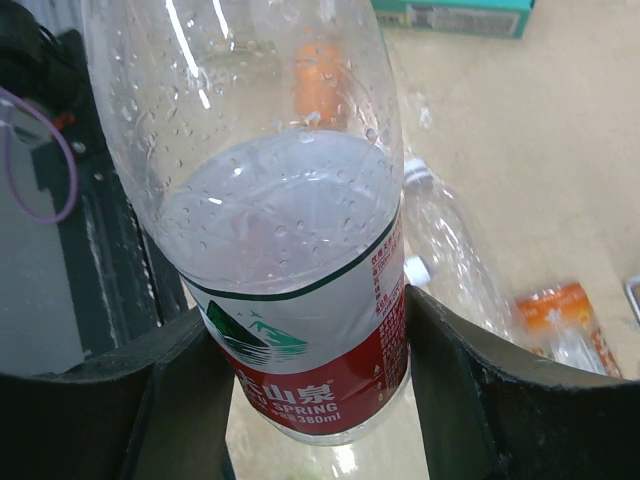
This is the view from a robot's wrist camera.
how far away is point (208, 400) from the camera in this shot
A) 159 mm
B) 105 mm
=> B
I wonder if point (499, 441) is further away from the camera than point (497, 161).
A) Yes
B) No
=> B
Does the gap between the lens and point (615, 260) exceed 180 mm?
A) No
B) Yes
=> B
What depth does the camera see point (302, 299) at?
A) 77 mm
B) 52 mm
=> A
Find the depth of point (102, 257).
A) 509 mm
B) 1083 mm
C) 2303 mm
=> A
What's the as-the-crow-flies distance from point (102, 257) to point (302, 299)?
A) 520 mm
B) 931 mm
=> A
